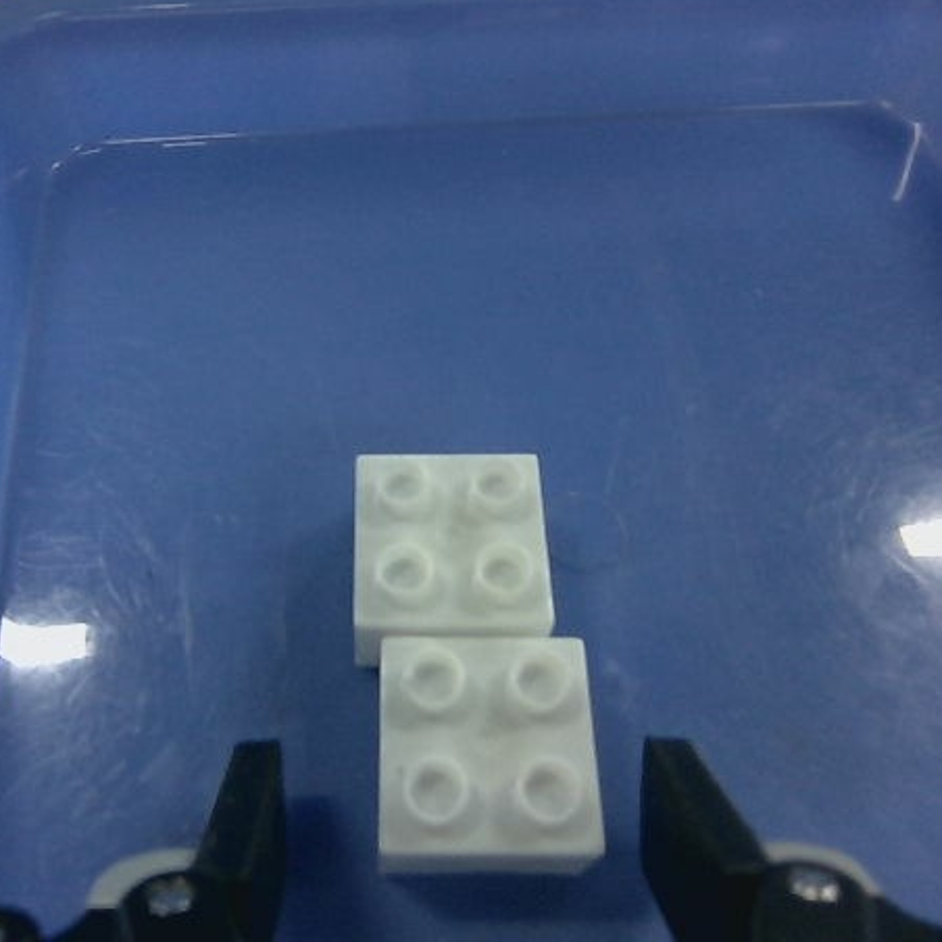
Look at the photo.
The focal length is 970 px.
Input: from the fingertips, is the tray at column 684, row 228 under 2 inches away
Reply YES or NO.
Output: NO.
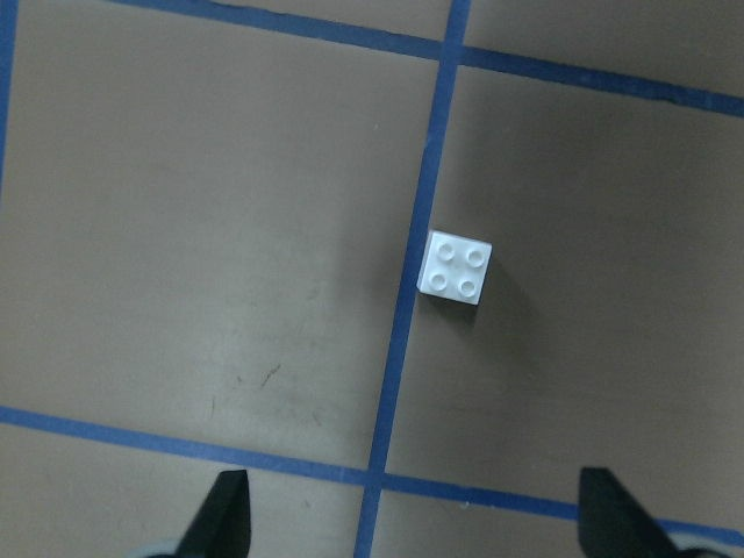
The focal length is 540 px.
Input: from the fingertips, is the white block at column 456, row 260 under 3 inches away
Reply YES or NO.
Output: NO.
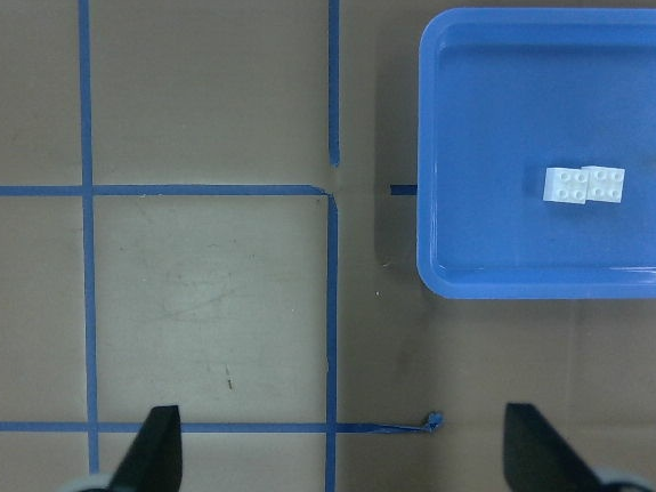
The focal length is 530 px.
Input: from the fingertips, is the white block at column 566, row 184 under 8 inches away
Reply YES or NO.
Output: NO.
